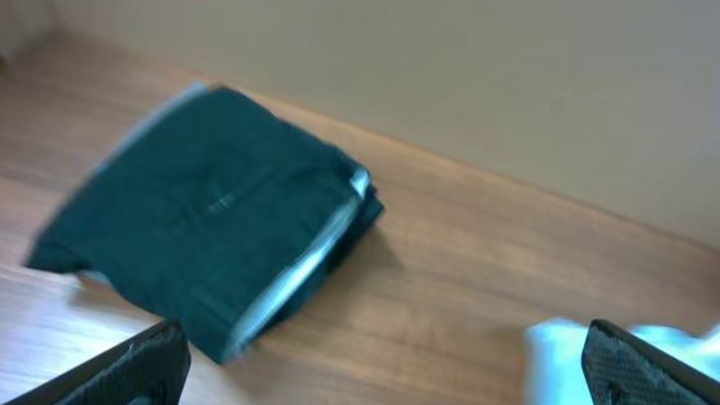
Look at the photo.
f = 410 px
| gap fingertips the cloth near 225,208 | 0.341 m. |
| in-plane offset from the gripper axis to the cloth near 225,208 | Left 0.159 m / down 0.113 m. |
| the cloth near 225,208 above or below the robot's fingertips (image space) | Above. |
